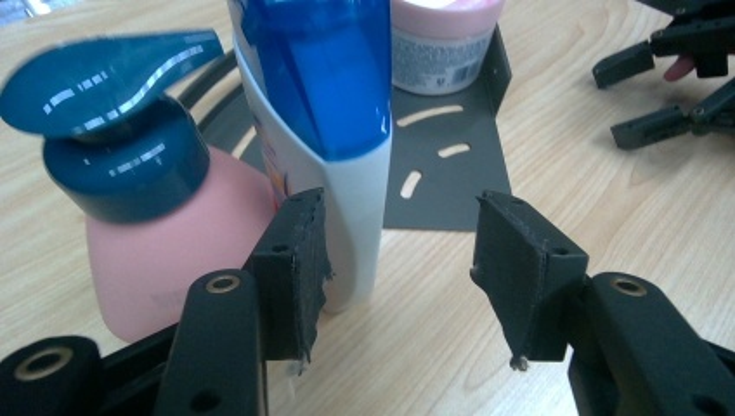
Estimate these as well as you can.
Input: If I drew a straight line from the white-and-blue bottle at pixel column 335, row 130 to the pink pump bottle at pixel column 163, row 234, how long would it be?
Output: 6.1 centimetres
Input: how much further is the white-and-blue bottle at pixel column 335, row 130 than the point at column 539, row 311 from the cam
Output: 2.2 centimetres
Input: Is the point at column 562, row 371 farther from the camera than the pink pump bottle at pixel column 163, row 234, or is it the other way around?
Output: the point at column 562, row 371
